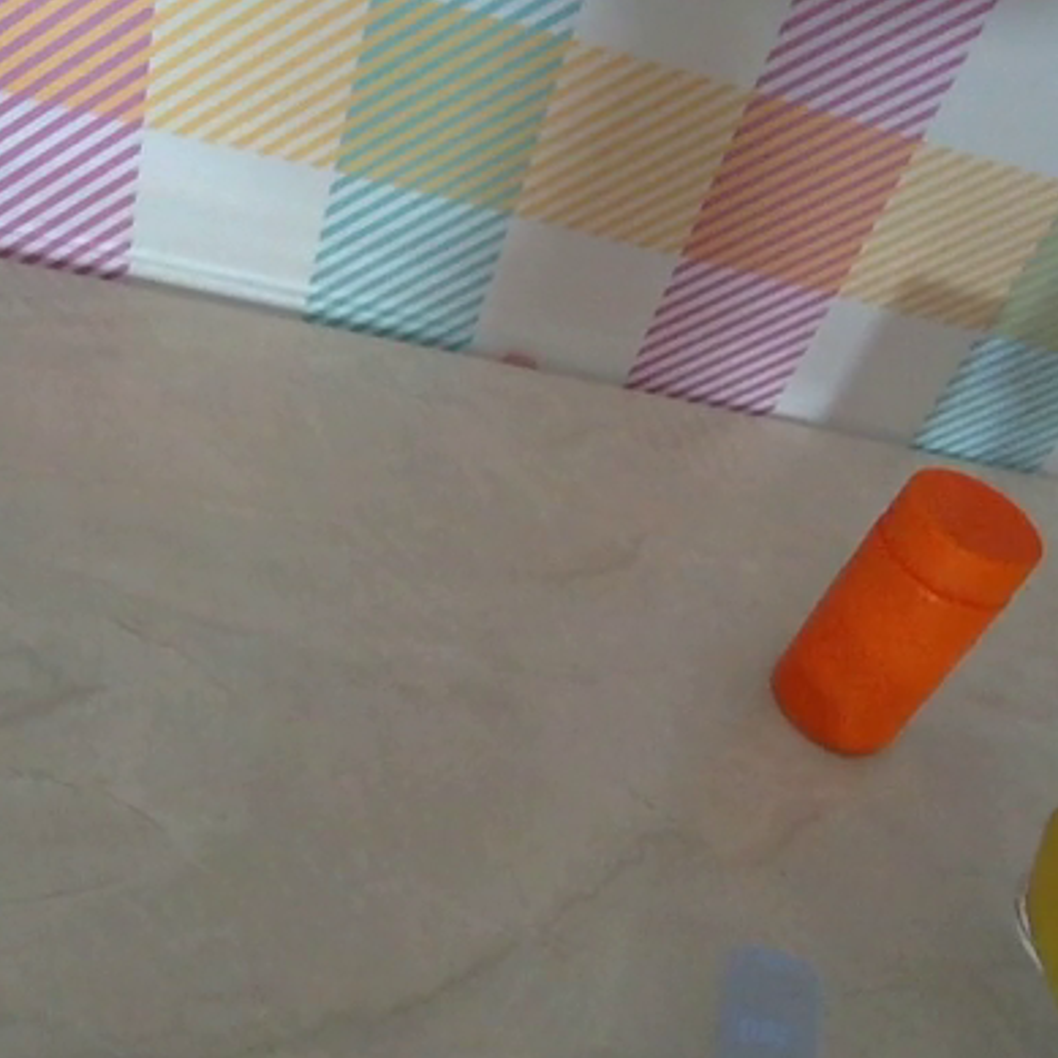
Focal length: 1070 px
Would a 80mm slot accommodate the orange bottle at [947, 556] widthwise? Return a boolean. True
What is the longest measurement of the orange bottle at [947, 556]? About 115mm
